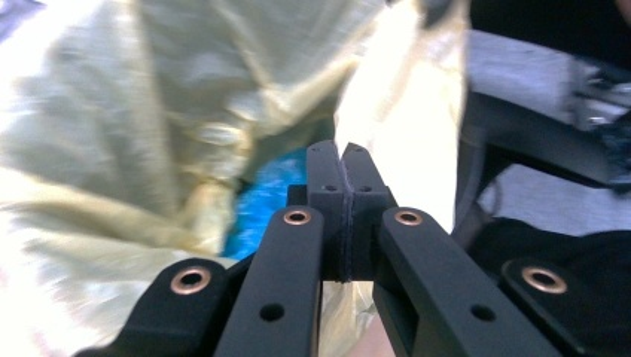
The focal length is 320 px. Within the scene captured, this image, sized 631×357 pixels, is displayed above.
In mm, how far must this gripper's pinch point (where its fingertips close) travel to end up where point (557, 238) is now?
423

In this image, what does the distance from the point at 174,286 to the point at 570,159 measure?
54.7 cm

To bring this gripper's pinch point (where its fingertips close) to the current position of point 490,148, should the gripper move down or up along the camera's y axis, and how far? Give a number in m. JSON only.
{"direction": "up", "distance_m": 0.049}

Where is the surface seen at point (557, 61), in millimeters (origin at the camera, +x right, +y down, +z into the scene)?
(1279, -611, 1677)

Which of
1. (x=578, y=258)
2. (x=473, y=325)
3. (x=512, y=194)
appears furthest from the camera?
(x=512, y=194)

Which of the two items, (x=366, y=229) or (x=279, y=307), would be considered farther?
(x=366, y=229)

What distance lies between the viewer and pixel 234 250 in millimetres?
297

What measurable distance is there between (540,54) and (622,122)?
58.9 centimetres

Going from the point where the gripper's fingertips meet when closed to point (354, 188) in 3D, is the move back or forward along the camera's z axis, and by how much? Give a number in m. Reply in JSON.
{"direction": "back", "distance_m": 0.026}

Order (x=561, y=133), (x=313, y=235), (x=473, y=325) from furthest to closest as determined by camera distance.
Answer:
(x=561, y=133)
(x=313, y=235)
(x=473, y=325)

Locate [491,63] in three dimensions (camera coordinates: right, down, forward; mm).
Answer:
(901, -581, 1619)

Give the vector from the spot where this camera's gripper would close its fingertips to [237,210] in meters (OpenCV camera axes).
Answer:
(-0.085, 0.025, 0.201)

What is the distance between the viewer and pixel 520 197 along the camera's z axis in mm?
1275

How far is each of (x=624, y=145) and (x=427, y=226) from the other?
65.07 inches

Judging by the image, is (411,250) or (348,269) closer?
(411,250)

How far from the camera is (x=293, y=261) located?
62mm

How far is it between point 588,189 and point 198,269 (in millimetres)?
1693

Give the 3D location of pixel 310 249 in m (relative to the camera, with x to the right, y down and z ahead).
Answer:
(-0.001, 0.014, 0.065)

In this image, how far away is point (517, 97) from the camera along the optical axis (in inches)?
60.62

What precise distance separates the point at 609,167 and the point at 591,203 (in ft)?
3.591

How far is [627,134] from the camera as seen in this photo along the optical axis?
1.237 meters

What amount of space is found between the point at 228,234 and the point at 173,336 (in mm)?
262

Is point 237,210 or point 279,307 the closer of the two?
point 279,307

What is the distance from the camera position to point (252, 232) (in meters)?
0.299

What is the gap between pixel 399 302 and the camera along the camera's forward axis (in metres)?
0.074

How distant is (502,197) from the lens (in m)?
1.271

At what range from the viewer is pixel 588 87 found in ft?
5.234
